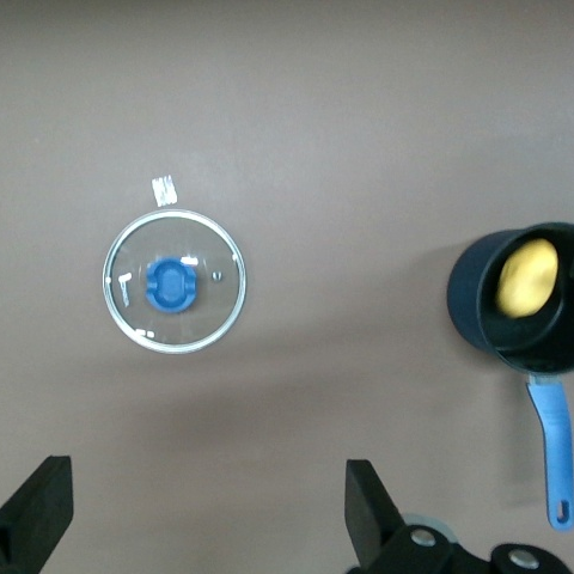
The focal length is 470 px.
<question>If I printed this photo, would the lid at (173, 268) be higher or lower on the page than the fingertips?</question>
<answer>higher</answer>
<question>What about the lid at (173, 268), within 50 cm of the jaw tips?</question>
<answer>yes</answer>
